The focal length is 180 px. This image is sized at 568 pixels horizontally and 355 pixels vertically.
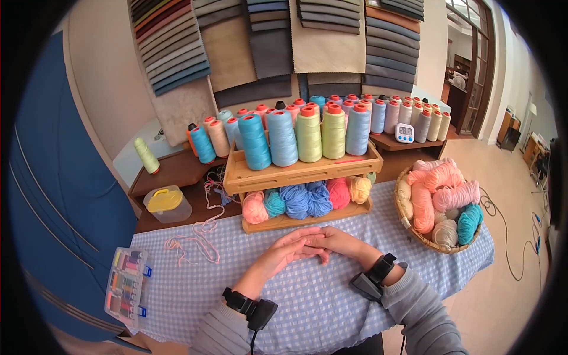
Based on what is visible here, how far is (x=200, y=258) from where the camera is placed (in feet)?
1.30

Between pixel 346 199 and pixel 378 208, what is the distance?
11.5cm

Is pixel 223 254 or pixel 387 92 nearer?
pixel 223 254

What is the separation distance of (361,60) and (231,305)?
692mm

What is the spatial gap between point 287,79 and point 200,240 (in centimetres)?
51.4

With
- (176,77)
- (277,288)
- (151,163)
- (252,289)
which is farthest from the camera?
(151,163)

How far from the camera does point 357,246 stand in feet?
1.03

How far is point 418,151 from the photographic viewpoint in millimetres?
579

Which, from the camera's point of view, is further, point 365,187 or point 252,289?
point 365,187

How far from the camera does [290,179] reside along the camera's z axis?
0.34 metres

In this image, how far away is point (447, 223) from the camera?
279mm

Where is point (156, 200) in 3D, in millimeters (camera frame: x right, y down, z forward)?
(-376, 50, 436)

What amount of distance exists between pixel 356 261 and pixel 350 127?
0.29 m

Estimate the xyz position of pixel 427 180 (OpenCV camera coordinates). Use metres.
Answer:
(0.342, -0.006, 0.339)

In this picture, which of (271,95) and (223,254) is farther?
(271,95)

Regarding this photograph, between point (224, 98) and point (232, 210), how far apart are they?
1.155 ft

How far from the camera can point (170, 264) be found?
1.244 ft

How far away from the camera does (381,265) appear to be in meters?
0.28

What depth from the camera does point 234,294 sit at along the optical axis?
0.28 metres

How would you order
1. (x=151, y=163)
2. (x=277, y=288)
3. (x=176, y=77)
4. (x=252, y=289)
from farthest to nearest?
(x=151, y=163), (x=176, y=77), (x=277, y=288), (x=252, y=289)

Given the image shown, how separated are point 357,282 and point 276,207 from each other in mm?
240

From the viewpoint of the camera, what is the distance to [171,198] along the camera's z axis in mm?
438

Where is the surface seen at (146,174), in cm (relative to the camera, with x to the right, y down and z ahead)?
(-49.6, -3.1, 51.0)
